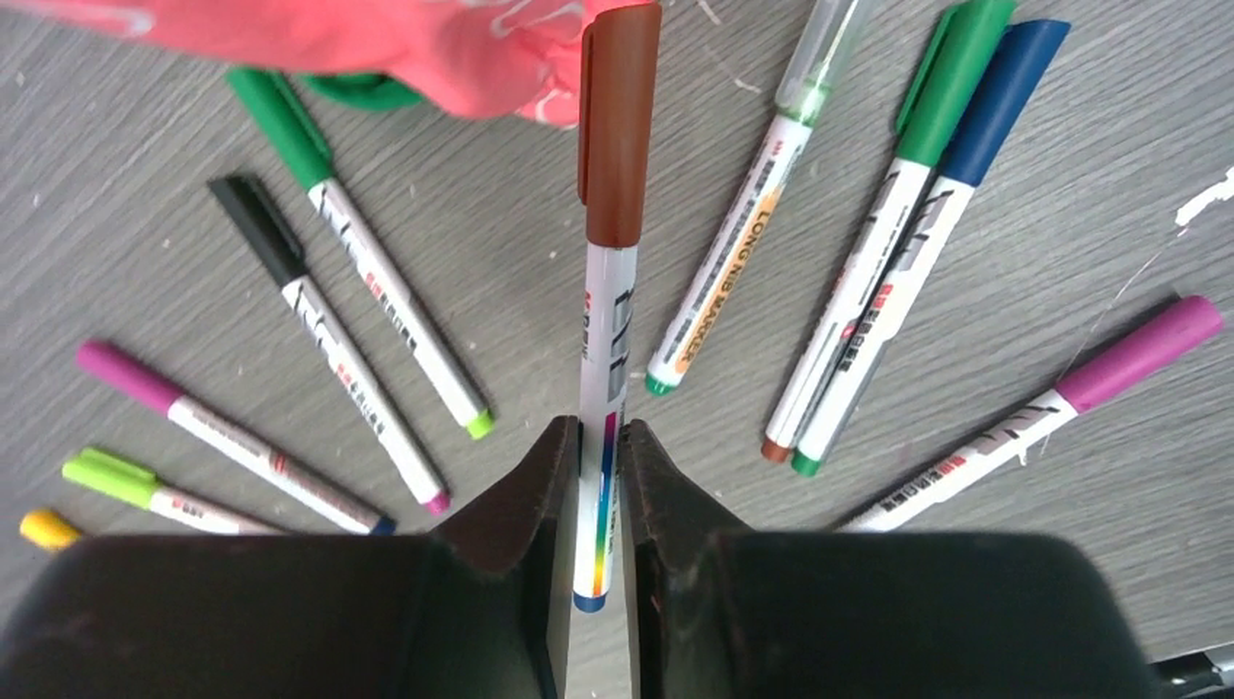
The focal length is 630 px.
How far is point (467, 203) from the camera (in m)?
0.206
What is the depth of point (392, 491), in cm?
25.2
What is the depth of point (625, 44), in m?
0.105
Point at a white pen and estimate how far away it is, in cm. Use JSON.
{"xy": [237, 190], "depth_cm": 20.9}
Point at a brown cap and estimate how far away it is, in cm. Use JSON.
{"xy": [623, 32], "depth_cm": 10.5}
